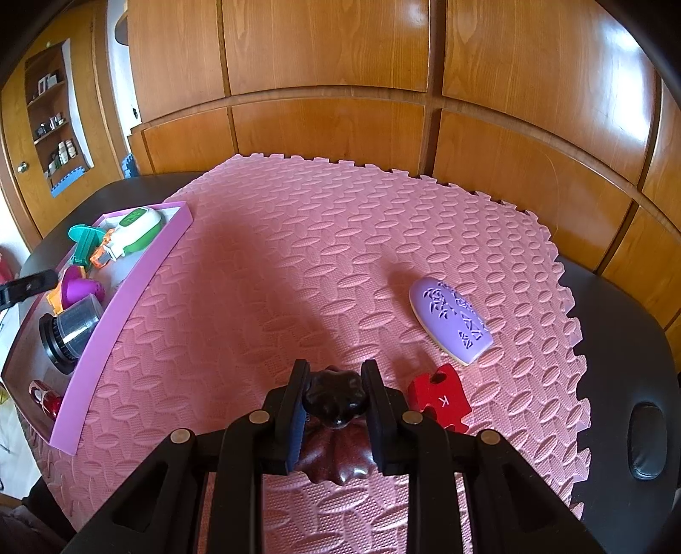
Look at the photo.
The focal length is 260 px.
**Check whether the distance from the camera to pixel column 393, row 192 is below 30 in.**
yes

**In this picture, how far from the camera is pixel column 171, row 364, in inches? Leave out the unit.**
6.6

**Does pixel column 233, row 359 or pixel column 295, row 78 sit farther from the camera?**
pixel column 295, row 78

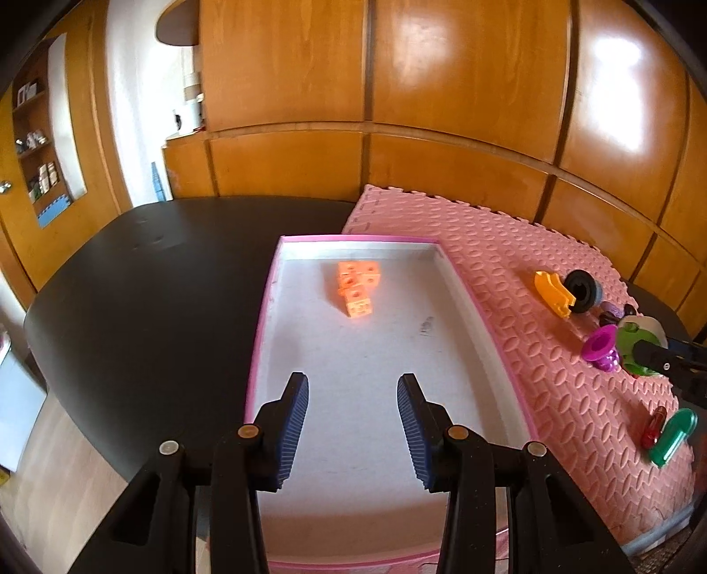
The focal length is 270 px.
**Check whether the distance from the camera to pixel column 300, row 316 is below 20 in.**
yes

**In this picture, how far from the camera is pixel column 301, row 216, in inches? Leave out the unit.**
18.6

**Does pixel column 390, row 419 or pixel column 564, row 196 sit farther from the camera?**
pixel column 564, row 196

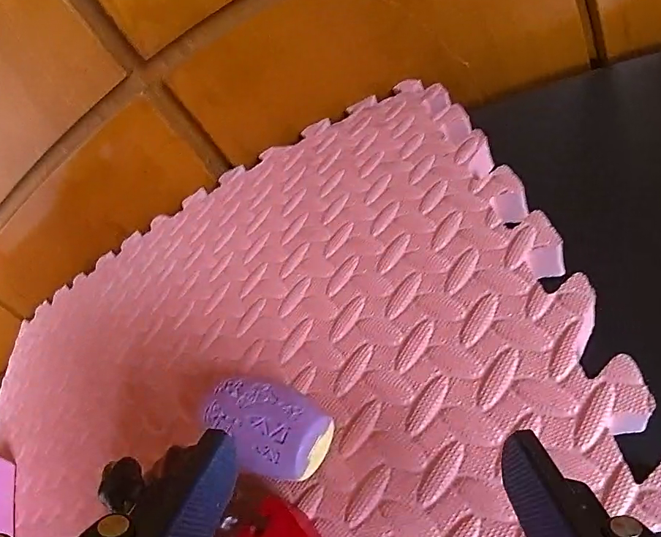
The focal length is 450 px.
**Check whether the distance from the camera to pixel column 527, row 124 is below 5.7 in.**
no

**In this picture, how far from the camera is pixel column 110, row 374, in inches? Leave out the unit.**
12.5

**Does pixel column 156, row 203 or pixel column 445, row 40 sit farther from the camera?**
pixel column 156, row 203

